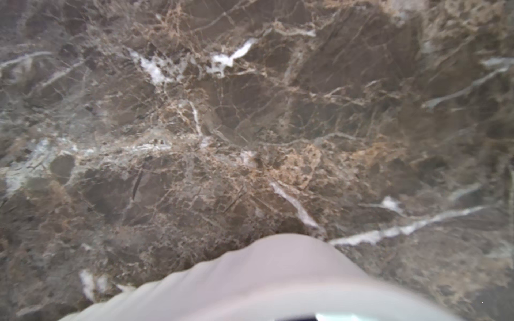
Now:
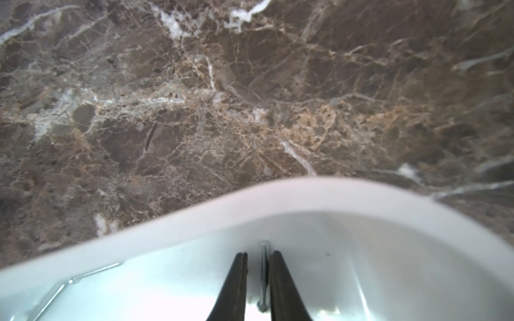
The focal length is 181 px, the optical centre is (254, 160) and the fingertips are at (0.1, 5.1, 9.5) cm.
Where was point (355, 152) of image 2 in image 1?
[341, 188]
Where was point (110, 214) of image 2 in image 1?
[98, 269]
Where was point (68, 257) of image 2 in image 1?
out of view
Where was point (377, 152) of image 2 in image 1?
[361, 187]
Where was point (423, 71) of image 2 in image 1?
[397, 109]
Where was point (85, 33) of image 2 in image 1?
[60, 80]
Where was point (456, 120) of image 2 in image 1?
[428, 153]
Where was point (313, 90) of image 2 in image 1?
[298, 131]
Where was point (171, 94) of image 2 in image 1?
[156, 141]
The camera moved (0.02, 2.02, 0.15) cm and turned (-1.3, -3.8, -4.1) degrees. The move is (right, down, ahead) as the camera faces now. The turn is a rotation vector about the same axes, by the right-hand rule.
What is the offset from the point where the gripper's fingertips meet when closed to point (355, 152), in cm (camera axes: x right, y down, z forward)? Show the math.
Same point in image 1: (341, 188)
Lens distortion: small
Corrected for the turn = (341, 188) rotated by (1.3, 3.8, 4.1) degrees = (354, 191)
Shift in y = 191 - 152 = 39 px
Pixels from centre = 191 - 160 = 31 px
Depth = (focal length · move down - pixels from centre · move ahead) / shift = (181 · 2.02 - 31 · 0.15) / 39 = (365.62 - 4.65) / 39 = 360.97 / 39 = 9.3 cm
Right of the camera = (x - centre x) · depth / focal length = (355 - 254) · 9.3 / 181 = 5.2 cm
Down from the camera = (y - centre y) · depth / focal length = (152 - 160) · 9.3 / 181 = -0.4 cm
From the fingertips = (right, down, depth) - fingertips = (5.2, -0.4, 9.3) - (0.1, 5.1, 9.5) = (5.1, -5.5, -0.2) cm
Would closing now pinch that exact spot? no
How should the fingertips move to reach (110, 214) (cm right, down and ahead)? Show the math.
Same point in image 1: (98, 269)
Lens distortion: small, but non-square pixels can throw off triangulation
Estimated depth ≈ 11.4 cm
Right of the camera ≈ -9.1 cm
Down from the camera ≈ 3.1 cm
From the fingertips = (right, down, depth) - fingertips = (-9.1, 3.1, 11.4) - (0.1, 5.1, 9.5) = (-9.2, -2.0, 1.9) cm
Would closing now pinch that exact spot? no
